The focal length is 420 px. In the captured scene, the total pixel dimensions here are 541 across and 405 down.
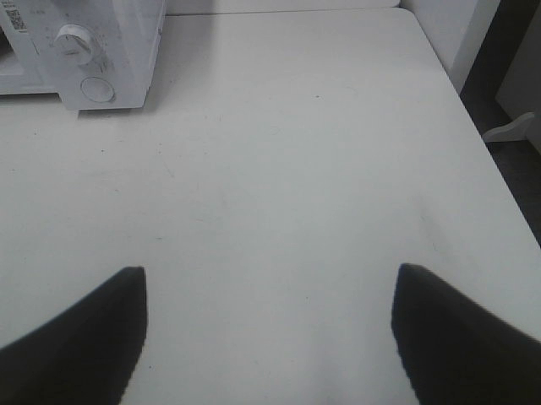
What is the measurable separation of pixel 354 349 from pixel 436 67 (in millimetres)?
426

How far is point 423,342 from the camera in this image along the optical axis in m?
0.103

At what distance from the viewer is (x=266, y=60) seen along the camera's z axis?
60.7cm

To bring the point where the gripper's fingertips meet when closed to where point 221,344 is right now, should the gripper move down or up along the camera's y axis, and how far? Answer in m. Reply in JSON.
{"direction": "down", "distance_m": 0.101}

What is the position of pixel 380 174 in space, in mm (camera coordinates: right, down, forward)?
(123, -13, 470)

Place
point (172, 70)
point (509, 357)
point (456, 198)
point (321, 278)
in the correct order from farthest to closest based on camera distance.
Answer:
point (172, 70) > point (456, 198) > point (321, 278) > point (509, 357)

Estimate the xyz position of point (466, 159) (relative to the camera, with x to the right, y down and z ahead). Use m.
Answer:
(0.224, -0.031, 0.486)

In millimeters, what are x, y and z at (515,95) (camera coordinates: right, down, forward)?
(868, -321, 1511)

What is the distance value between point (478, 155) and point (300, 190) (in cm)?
21.3

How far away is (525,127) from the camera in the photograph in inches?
55.82

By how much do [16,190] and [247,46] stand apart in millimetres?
361

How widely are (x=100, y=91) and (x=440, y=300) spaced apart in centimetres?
48.0

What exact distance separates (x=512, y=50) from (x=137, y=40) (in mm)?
1792

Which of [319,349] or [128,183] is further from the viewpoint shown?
[128,183]

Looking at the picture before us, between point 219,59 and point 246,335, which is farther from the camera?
point 219,59

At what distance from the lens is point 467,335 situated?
8.3 cm

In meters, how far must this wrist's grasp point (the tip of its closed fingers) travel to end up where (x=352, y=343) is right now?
0.260

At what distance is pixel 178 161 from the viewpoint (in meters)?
0.481

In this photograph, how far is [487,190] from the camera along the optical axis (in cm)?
45.6

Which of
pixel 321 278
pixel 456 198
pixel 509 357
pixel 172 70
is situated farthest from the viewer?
pixel 172 70

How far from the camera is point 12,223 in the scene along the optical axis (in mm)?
431

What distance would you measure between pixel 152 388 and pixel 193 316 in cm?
6.2

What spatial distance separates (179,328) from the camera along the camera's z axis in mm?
361

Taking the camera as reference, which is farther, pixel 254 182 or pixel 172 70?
pixel 172 70

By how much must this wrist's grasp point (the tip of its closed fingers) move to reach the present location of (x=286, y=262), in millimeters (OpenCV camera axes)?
(16, 41, 278)

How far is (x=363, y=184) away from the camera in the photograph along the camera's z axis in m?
0.460

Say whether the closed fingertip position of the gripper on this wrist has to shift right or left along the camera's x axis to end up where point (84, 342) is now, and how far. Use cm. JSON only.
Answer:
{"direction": "left", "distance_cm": 3.6}
